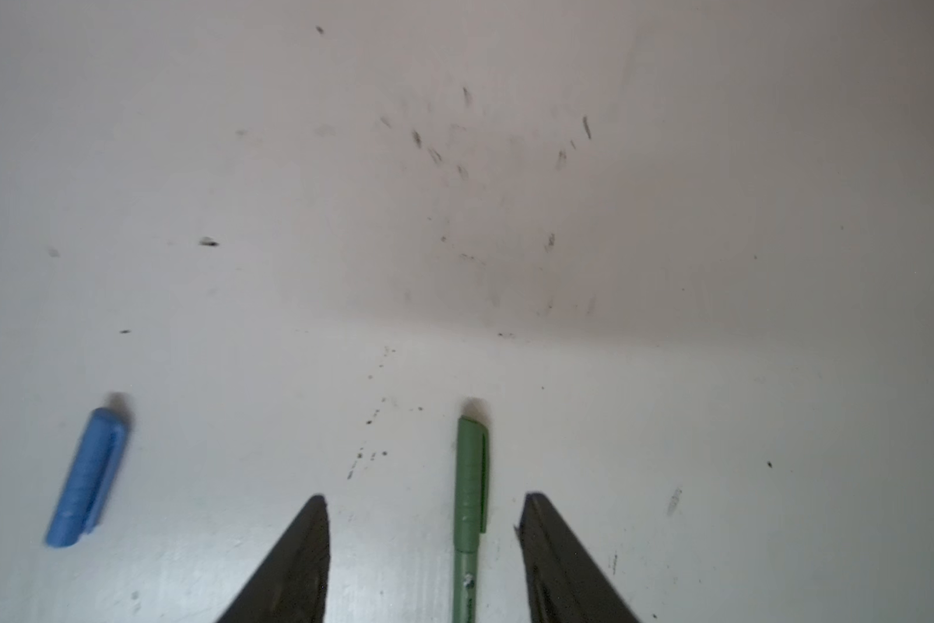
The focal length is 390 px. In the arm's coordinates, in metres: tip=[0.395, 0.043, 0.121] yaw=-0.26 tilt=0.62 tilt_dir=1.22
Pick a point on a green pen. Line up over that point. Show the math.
Green pen: at (471, 500)
Where the gripper would land: (408, 431)
Gap right in the picture ≈ 0.031 m
Gap up in the picture ≈ -0.029 m
Picture right, in the arm's axes = (cos(yaw), sin(yaw)) = (cos(-0.26), sin(-0.26)) = (0.966, -0.257)
Picture up, in the arm's axes = (-sin(yaw), cos(yaw)) = (0.257, 0.966)
Move = gap right * picture right + gap up * picture up = 0.031 * (0.966, -0.257) + (-0.029) * (0.257, 0.966) = (0.022, -0.036) m
New position = tip + move = (0.395, 0.043) + (0.022, -0.036) = (0.417, 0.007) m
Length of the move = sqrt(0.022^2 + (-0.036)^2) = 0.042 m
Lined up before the move (within 0.02 m)? 0.042 >= 0.02, so no
